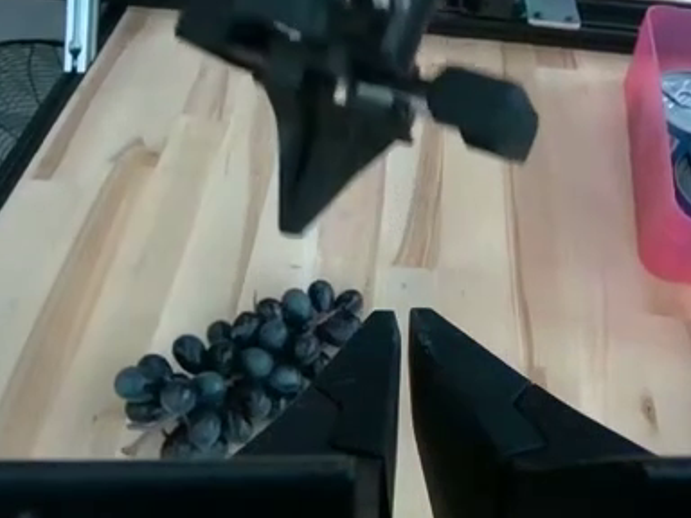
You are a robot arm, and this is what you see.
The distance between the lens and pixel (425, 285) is 39.7 centimetres.
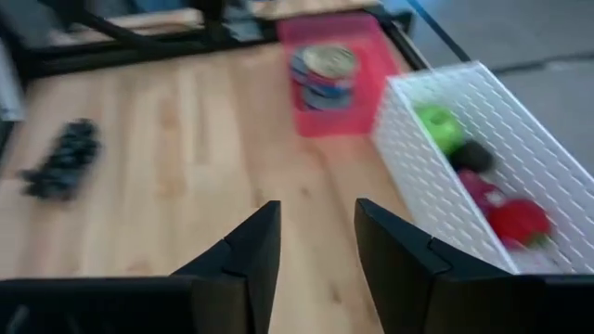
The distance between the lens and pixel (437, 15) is 231.2 centimetres.
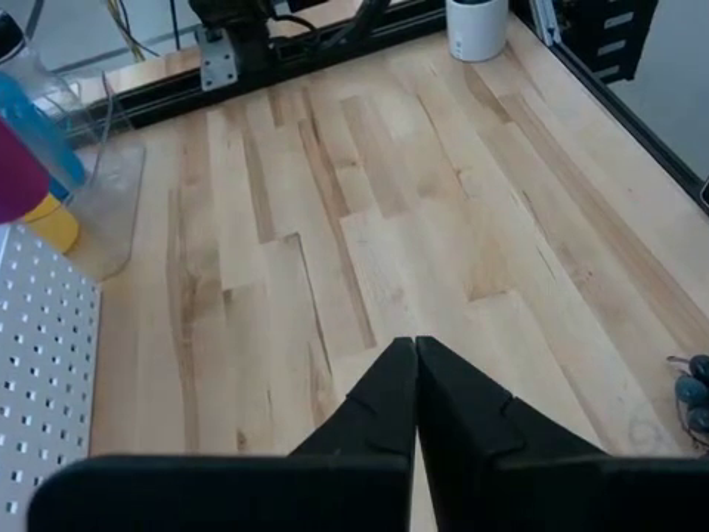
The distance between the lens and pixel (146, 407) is 42.0 centimetres.
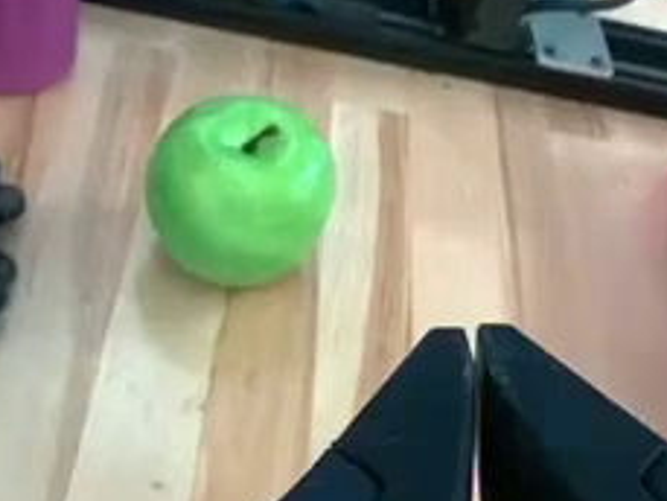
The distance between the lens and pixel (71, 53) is 49.0 centimetres.
